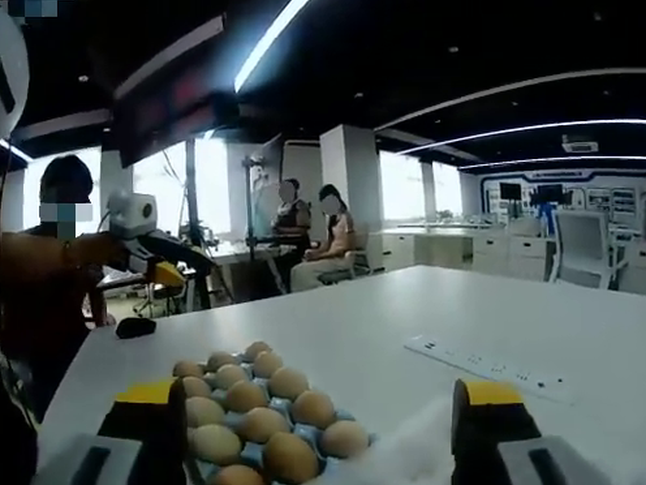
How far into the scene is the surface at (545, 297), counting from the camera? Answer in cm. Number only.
51.8
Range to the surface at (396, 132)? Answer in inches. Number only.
203.2
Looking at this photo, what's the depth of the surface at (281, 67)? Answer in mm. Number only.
2704
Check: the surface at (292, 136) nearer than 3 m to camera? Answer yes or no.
No.
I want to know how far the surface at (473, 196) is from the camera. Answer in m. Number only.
5.977
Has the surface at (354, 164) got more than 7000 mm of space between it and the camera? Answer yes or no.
No.
